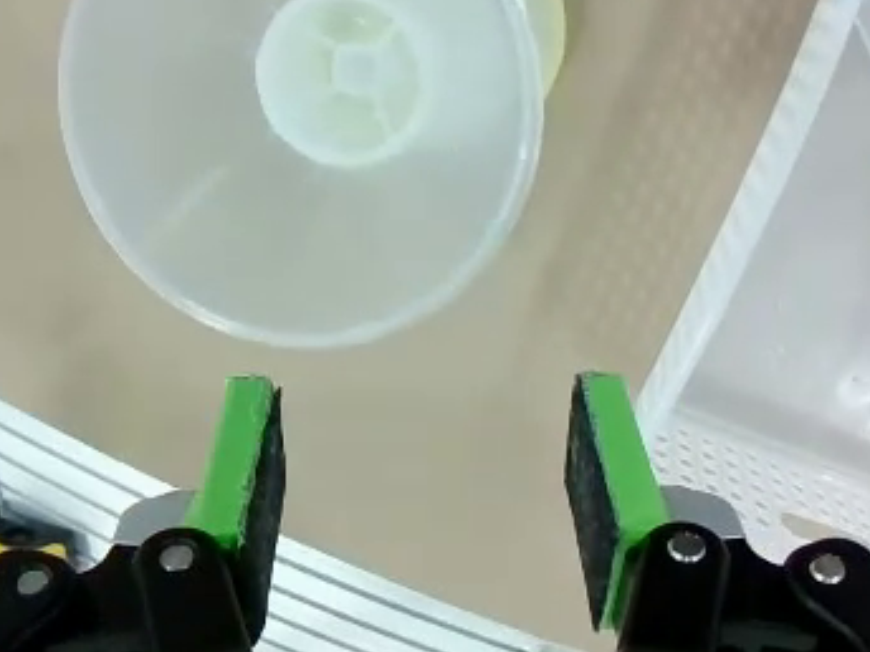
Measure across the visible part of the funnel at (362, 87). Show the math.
Actual span ≈ 9.7 cm
Endpoints: (61, 87), (542, 87)
Apparent span = 542 - 61 = 481 px
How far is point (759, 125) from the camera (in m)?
0.366
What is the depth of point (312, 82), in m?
0.227
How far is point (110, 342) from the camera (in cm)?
45.9
